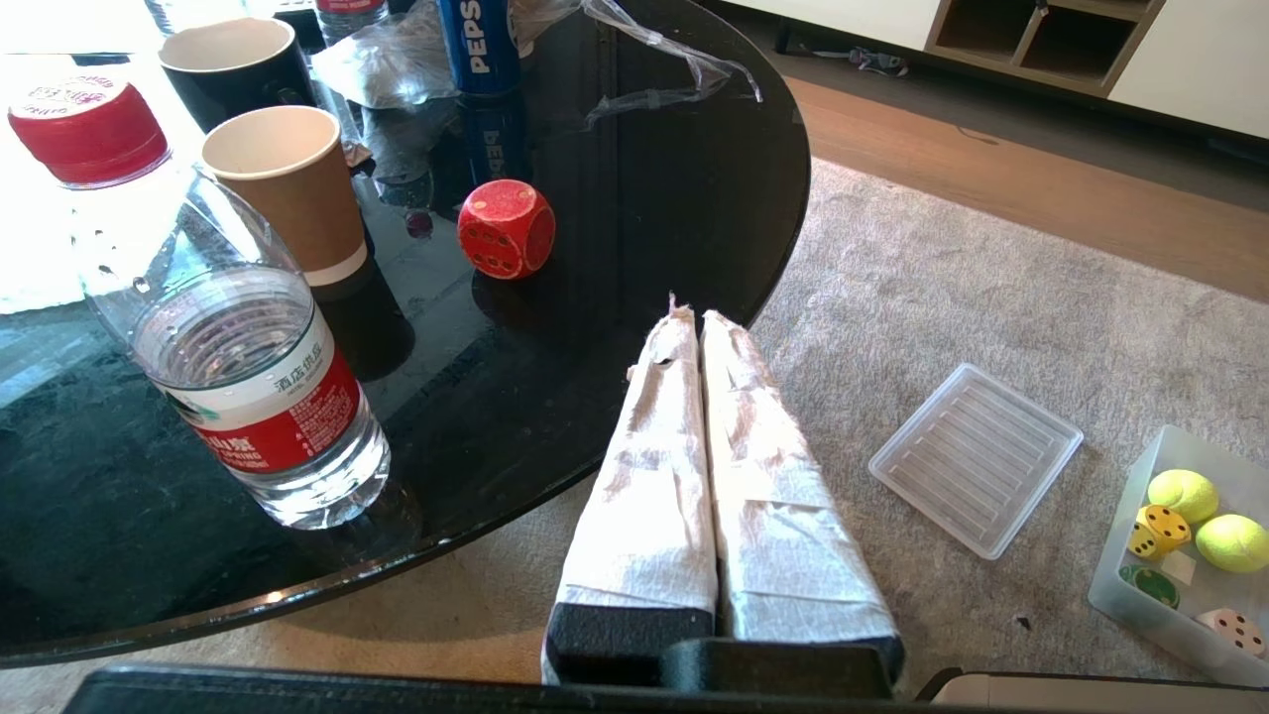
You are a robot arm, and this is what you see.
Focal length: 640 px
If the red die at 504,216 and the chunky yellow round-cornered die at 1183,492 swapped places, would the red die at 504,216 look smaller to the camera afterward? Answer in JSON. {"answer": "yes"}
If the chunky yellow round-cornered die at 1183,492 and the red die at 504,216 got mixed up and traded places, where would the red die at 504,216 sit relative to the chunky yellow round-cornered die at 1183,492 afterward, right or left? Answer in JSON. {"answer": "right"}
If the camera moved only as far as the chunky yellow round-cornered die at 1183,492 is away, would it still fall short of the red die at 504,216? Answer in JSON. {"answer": "no"}
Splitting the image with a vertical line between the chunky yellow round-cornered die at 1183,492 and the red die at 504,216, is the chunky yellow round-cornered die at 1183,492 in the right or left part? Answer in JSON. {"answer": "right"}
